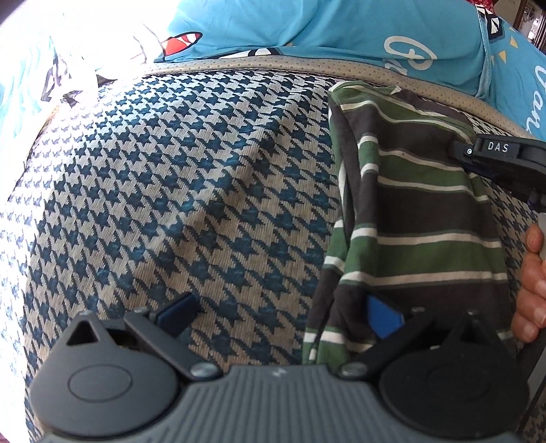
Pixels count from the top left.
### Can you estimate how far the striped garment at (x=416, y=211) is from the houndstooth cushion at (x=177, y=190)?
18.0 centimeters

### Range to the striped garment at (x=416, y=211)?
16.3 centimeters

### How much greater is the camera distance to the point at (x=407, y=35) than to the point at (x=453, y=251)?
8.2 centimeters

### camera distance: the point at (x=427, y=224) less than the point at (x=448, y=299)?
Nope

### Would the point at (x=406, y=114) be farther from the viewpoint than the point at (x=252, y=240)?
Yep

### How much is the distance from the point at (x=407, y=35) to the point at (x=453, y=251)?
29.9 centimeters

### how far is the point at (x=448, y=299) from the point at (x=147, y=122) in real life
30.2 centimeters

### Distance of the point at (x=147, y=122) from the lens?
21.6 centimeters

